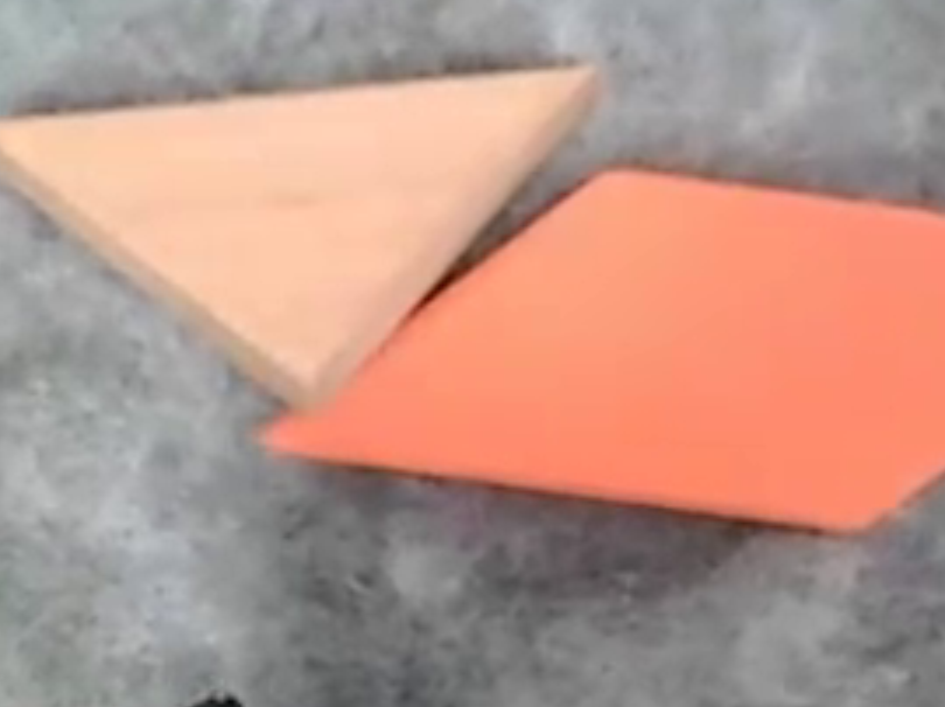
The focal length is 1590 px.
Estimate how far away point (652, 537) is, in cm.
13.4
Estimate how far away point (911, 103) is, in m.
0.13
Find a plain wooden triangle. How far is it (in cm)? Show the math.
Location: (285, 208)
Edge pixels: (285, 91), (314, 402)
Size in the image = sqrt((314 - 285)^2 + (402 - 91)^2) = 312 px
Real size: about 2.4 cm
Distance = focal length * real size / size in the image = 1590 * 2.4 / 312 = 12.2 cm
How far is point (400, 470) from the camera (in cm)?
13.3
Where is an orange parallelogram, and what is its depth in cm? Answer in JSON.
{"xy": [740, 344], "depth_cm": 12.5}
